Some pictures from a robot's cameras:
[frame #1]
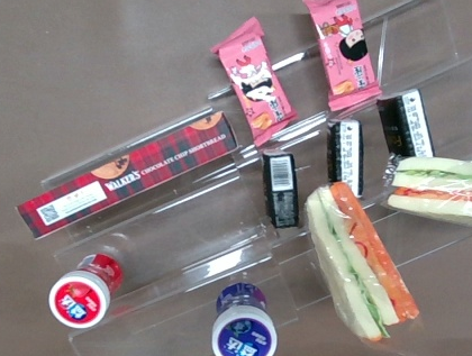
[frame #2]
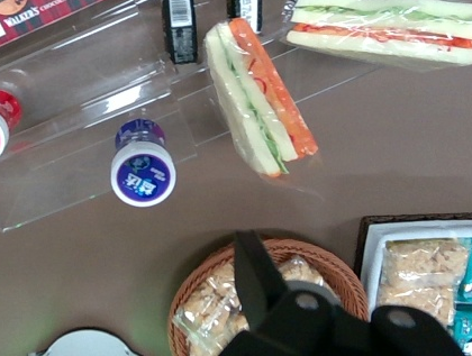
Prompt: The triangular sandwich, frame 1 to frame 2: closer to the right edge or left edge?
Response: left edge

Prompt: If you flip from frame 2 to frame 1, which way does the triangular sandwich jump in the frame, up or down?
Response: down

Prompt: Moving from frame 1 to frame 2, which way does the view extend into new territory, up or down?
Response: down

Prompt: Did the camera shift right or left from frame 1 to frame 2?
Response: right

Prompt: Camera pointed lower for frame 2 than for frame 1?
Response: yes

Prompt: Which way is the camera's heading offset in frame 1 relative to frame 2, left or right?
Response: left

